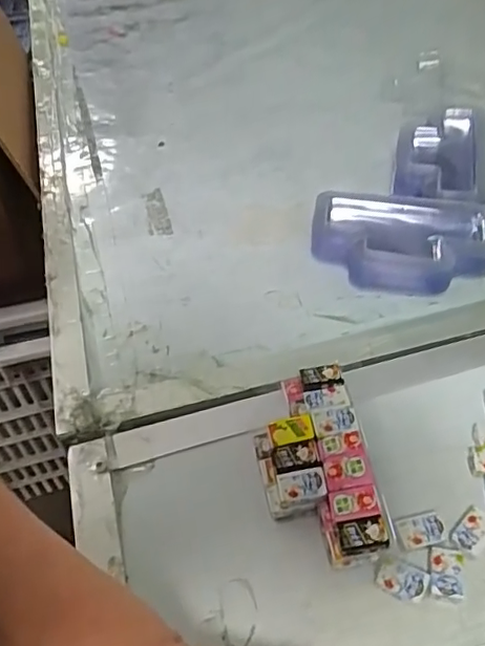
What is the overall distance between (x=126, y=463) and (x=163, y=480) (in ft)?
0.090

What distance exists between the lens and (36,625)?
249 millimetres

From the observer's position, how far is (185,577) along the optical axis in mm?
323

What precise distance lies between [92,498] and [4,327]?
35.4cm

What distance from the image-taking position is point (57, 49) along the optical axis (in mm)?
798

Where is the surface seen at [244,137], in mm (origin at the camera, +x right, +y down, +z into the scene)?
(2, -189, 609)

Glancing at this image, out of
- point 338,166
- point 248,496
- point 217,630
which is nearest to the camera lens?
point 217,630

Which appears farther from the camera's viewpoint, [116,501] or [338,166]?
[338,166]

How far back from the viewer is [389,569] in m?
0.312

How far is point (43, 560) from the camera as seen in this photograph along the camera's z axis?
0.259 meters

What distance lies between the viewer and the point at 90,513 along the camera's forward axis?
0.353m

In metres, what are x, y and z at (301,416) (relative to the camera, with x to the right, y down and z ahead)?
(0.035, 0.056, 0.353)

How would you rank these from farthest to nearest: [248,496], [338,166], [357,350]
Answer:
[338,166] > [357,350] > [248,496]

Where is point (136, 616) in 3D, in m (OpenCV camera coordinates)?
(-0.047, 0.132, 0.268)

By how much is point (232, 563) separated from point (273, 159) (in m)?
0.400

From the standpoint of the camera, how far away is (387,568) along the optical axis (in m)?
0.313

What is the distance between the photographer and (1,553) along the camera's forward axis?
25.2cm

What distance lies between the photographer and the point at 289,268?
0.482 metres

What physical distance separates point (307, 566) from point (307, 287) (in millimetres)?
216

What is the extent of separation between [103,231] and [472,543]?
387 mm

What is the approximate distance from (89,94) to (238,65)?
0.185m

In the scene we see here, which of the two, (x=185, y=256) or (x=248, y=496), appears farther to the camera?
(x=185, y=256)

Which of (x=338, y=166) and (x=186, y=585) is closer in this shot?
(x=186, y=585)
